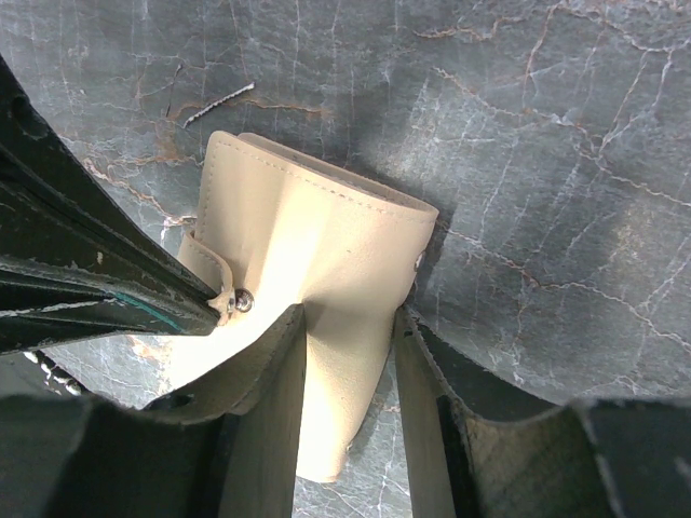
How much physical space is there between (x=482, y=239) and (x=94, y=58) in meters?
0.164

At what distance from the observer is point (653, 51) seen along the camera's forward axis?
0.109 meters

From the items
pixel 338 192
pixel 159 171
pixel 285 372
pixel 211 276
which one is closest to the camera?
pixel 285 372

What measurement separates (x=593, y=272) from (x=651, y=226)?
0.018 meters

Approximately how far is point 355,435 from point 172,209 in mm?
111

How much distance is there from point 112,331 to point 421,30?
12.7cm

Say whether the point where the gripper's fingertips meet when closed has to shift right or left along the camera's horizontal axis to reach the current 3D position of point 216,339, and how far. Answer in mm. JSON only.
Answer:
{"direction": "left", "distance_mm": 48}

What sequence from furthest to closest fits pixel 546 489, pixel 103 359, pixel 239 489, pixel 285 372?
pixel 103 359 → pixel 285 372 → pixel 239 489 → pixel 546 489

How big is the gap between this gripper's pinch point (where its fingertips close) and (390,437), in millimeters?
52

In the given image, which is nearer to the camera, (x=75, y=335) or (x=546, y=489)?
(x=546, y=489)

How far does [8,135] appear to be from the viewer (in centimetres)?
9.5

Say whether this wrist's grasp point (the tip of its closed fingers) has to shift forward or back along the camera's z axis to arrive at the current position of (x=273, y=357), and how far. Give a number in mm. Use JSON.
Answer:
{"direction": "back", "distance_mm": 51}

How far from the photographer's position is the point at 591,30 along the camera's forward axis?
114 mm

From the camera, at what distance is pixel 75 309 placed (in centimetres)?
13.2

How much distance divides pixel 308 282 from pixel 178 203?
7.2 cm

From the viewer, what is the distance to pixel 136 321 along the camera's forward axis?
0.141m

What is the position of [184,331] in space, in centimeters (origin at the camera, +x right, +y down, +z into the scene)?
(-5.2, 2.3, 15.0)

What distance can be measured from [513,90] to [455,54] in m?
0.019

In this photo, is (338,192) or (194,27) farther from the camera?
(194,27)

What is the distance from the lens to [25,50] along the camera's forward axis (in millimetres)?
200

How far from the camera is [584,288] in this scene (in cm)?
12.8

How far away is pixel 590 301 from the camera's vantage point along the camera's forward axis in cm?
12.8

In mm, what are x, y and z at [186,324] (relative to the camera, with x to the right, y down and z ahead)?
(-49, 20, 146)

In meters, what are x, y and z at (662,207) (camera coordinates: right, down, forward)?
(0.080, -0.013, 0.116)

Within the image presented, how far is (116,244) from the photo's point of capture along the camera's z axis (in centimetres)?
12.0

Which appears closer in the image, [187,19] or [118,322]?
[118,322]

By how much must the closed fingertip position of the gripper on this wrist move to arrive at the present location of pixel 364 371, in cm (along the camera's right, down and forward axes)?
(0.4, 1.9, 0.0)
